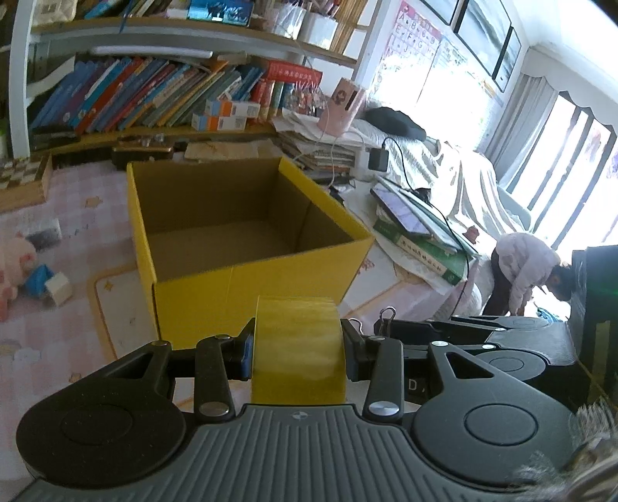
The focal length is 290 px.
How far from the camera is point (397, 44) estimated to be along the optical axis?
1.112m

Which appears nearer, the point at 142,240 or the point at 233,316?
the point at 142,240

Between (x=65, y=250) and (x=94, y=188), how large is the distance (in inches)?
7.05

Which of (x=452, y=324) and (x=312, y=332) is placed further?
(x=452, y=324)

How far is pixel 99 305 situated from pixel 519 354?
1.256 ft

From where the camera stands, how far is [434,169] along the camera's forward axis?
154.7 cm

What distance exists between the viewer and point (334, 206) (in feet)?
1.172

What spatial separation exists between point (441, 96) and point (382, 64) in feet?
2.391

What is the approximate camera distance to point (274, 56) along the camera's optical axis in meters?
0.847

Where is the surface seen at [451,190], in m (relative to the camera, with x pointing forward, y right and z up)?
(1.762, 1.056, 0.458)

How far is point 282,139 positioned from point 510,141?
11.317 ft

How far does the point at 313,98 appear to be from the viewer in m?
0.813

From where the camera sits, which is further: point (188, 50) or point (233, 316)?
point (188, 50)

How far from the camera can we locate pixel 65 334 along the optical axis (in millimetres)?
229

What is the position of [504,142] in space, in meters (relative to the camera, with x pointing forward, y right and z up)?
(2.714, 2.562, 1.421)

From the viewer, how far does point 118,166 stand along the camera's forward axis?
1.606 ft

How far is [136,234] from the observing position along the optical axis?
27.3cm
